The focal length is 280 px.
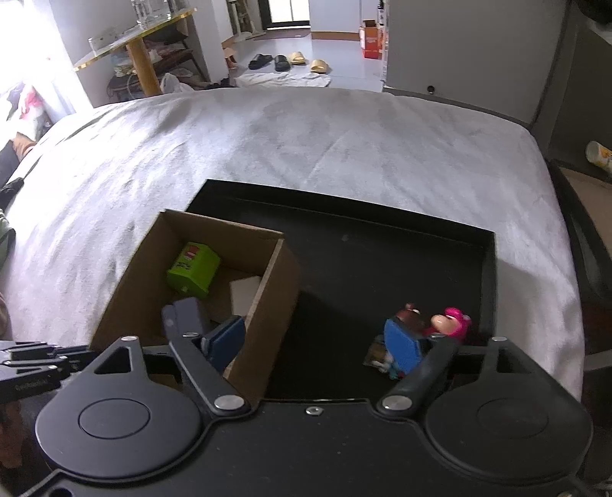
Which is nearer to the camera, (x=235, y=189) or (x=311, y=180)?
(x=235, y=189)

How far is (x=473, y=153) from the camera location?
1.457 ft

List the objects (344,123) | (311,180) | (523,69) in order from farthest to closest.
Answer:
(523,69) → (344,123) → (311,180)

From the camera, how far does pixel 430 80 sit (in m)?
1.239

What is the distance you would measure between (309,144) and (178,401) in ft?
1.617

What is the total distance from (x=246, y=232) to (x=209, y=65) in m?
1.805

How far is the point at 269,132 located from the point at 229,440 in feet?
1.811

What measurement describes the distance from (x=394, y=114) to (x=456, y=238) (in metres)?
0.328

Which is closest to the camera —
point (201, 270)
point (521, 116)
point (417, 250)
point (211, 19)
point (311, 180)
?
point (201, 270)

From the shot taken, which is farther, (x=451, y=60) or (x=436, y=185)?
(x=451, y=60)

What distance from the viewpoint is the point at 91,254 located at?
38.8cm

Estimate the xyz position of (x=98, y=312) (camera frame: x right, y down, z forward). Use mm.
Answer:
(-321, 88, 328)

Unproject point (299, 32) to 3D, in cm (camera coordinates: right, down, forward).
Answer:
(-14.9, -232.3, 232.8)

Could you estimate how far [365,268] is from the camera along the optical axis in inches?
13.09

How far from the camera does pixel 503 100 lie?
1.147m

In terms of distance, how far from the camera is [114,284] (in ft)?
1.144

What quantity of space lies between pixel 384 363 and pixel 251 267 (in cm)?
17.5

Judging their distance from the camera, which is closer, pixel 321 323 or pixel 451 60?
pixel 321 323

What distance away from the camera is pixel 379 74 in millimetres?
1624

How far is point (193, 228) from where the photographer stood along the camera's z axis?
0.936ft

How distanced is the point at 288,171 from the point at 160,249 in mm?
246

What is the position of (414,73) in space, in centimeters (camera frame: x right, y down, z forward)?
(54.3, -96.6, 124.3)

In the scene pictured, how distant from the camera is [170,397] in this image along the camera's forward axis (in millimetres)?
54
